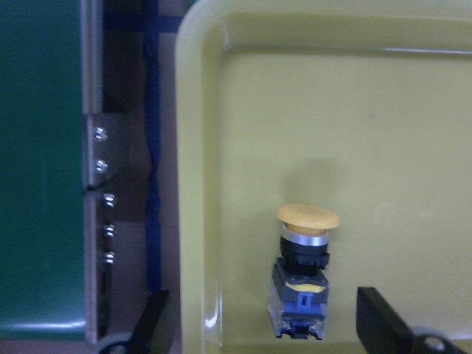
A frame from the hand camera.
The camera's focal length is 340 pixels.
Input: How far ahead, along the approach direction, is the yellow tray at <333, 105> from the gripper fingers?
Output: 0.072 metres
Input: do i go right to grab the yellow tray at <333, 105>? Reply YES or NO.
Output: YES
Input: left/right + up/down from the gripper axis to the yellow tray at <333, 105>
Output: right by 0.050 metres, up by 0.100 metres
